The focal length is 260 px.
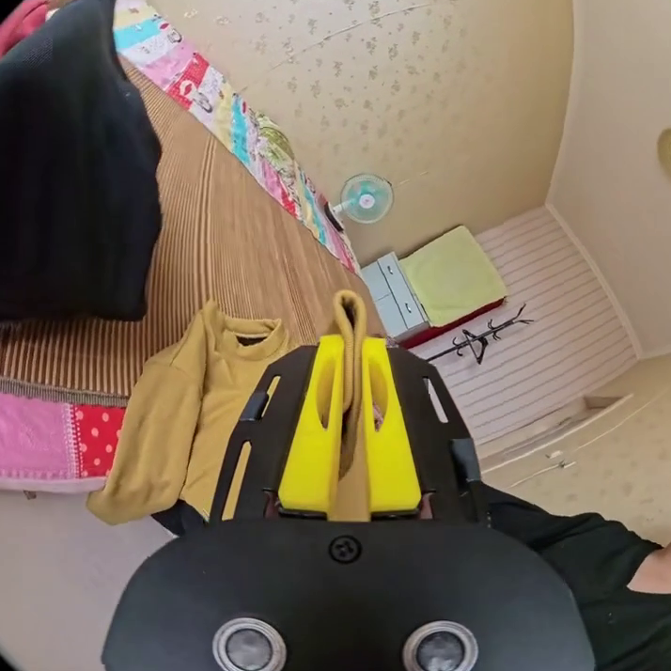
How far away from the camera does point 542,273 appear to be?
251.0 centimetres

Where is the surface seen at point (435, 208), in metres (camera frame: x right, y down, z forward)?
(1.006, -1.317, 2.422)

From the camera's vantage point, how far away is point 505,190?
2.321m

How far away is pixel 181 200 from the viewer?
471 mm

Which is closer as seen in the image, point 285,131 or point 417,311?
point 285,131

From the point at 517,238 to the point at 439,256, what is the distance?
1.158 metres

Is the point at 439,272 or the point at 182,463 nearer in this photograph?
the point at 182,463

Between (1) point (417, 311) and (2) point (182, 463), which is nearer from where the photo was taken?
(2) point (182, 463)

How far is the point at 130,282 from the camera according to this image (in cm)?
19.4

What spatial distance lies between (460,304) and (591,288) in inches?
70.62

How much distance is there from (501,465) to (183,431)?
2.099 metres

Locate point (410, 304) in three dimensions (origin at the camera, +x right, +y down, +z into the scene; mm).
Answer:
(778, -333, 2695)

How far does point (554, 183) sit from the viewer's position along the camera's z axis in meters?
2.229

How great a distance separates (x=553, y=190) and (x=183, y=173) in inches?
152.82

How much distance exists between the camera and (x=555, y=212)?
8.236 ft

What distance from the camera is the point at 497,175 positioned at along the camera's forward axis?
6.928 feet

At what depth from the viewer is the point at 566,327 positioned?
227.8 cm

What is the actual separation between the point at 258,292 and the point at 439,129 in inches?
80.59

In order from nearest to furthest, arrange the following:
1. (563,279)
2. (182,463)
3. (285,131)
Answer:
(182,463), (285,131), (563,279)

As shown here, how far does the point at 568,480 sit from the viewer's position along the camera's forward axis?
0.853m

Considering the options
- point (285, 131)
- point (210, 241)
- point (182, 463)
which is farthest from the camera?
point (285, 131)

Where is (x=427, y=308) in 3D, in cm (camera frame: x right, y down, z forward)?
(97.6, -29.1, 272.1)

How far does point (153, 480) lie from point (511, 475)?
1866 millimetres
